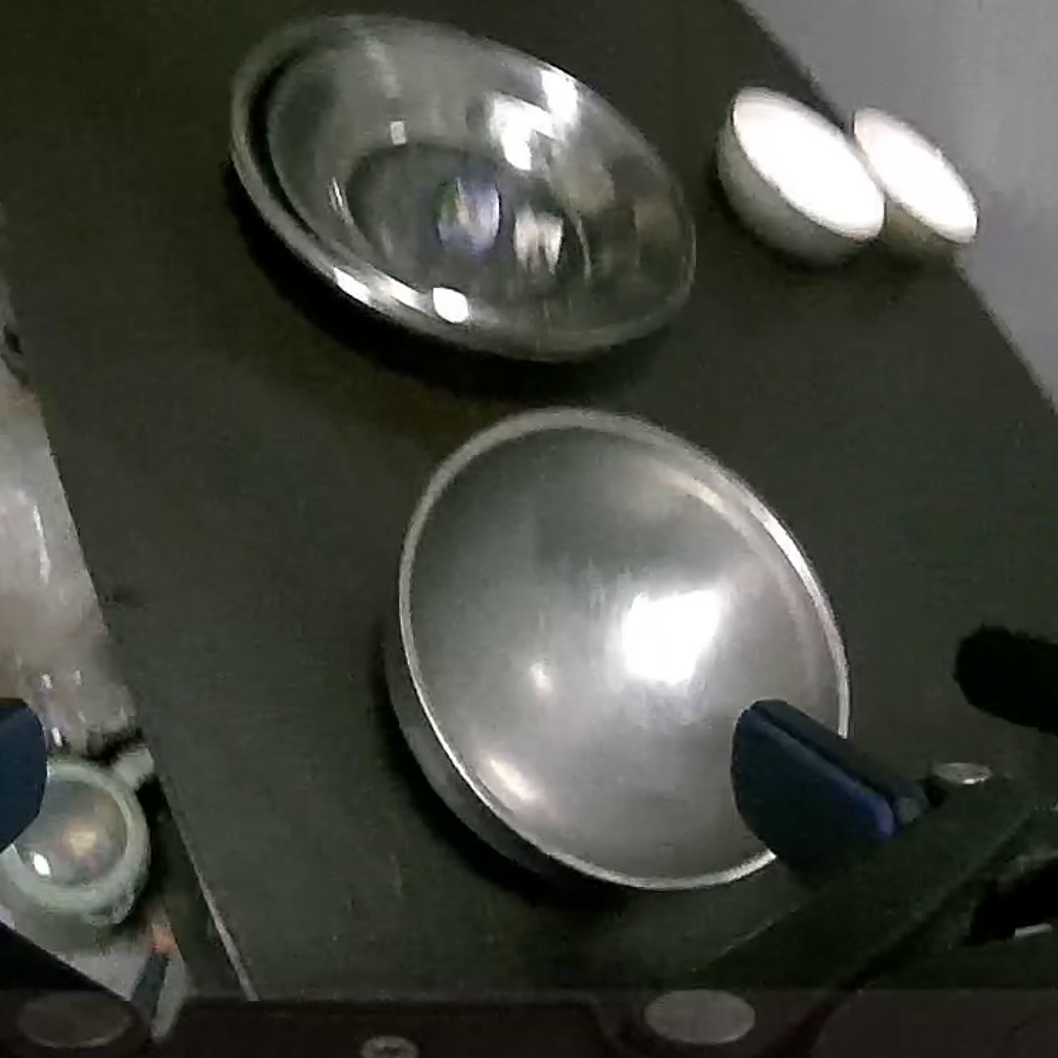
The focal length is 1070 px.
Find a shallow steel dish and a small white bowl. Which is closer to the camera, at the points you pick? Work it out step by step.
Shallow steel dish: pixel (466, 190), depth ≈ 40.2 cm
Small white bowl: pixel (800, 183), depth ≈ 44.5 cm
Comparison: 40.2 < 44.5
Closer to the camera: shallow steel dish
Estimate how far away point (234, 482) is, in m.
0.310
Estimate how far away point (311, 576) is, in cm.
30.2
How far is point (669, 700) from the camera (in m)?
0.290
